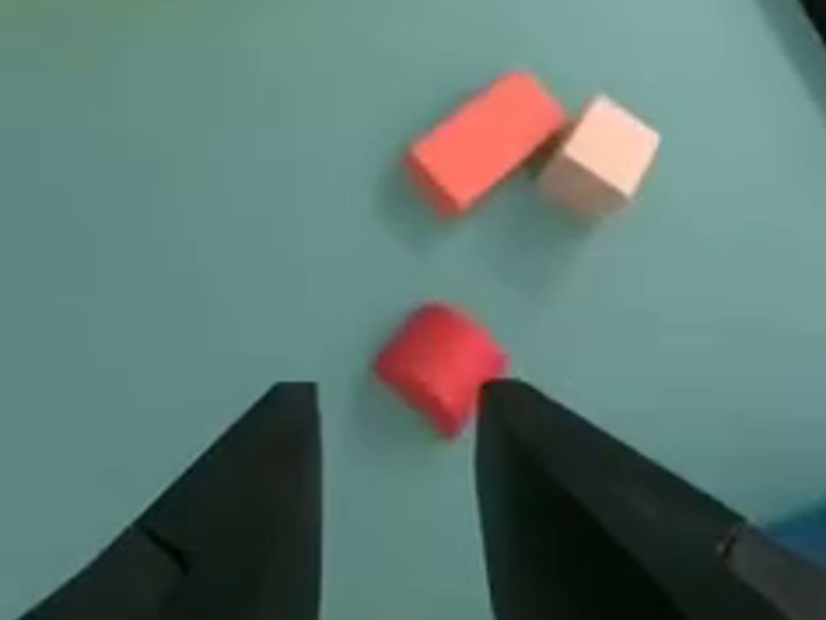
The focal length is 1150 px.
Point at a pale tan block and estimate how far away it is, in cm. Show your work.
Position in the image: (589, 180)
Endpoints: (571, 207), (631, 117)
Size in the image = sqrt((631 - 571)**2 + (207 - 117)**2) = 108 px
True size ~ 3.9 cm
Depth = focal length * true size / size in the image = 1150 * 3.9 / 108 = 41.5 cm
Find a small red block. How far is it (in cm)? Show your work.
Position in the image: (442, 359)
Endpoints: (409, 400), (479, 326)
Size in the image = sqrt((479 - 409)**2 + (400 - 326)**2) = 102 px
True size ~ 3.4 cm
Depth = focal length * true size / size in the image = 1150 * 3.4 / 102 = 38.3 cm
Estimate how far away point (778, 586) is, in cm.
6.8
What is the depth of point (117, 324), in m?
0.382
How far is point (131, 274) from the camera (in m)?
0.390
